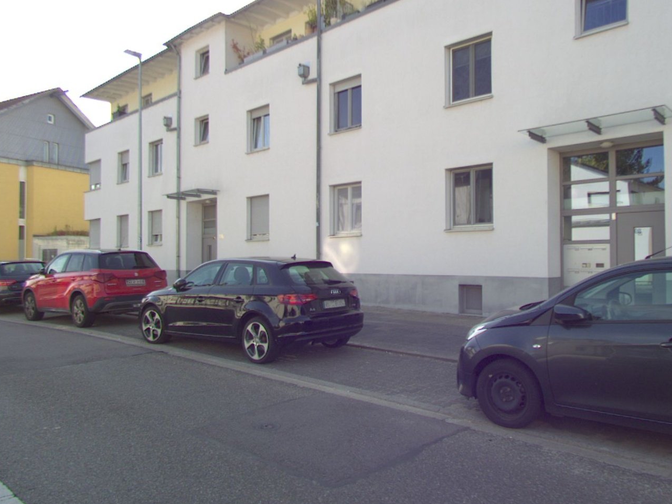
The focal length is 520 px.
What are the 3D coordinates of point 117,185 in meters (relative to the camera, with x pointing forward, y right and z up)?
(23.81, -9.58, 2.86)

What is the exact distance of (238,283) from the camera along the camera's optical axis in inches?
313

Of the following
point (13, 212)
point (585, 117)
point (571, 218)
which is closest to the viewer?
point (585, 117)

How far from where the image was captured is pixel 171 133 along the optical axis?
67.0 ft

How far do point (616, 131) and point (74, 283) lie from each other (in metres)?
10.9

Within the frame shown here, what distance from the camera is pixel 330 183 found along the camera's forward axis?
1422 cm

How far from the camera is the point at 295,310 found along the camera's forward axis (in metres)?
6.91

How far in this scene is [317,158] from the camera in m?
14.4

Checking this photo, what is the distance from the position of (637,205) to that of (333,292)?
6.05 m

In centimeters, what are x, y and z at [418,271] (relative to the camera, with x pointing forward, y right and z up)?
(1209, 194, -46)

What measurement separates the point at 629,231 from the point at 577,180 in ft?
4.50

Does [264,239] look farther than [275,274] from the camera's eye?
Yes

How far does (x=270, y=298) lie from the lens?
6991 millimetres

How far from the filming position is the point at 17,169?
34.8 metres

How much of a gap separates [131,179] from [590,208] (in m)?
18.9

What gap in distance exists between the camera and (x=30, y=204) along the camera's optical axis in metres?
34.9

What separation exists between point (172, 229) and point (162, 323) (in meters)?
12.2

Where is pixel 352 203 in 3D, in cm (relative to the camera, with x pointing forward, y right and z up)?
(1383, 46, 124)

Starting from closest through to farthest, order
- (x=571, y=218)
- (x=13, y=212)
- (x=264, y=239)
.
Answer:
(x=571, y=218) → (x=264, y=239) → (x=13, y=212)

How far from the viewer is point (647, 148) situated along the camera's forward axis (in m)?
11.1

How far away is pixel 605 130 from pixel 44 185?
35.6m

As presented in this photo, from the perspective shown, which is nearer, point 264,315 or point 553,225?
point 264,315

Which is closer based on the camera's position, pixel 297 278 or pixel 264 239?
pixel 297 278
